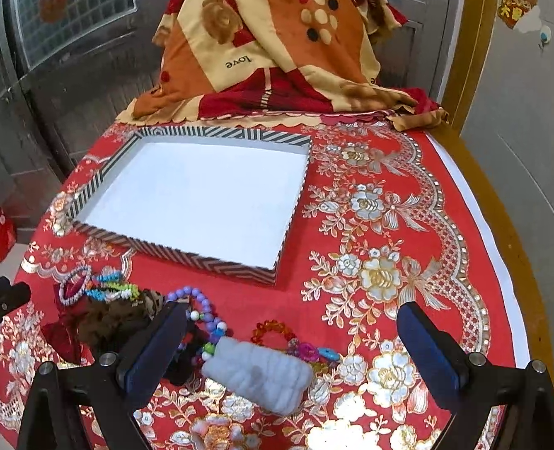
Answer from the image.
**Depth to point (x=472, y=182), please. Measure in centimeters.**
34.5 cm

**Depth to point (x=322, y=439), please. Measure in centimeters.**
15.9 cm

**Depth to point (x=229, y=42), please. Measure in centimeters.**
47.3 cm

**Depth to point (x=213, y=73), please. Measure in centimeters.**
49.9 cm

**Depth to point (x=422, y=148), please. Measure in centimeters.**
40.5 cm

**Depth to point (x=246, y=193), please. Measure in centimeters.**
33.7 cm

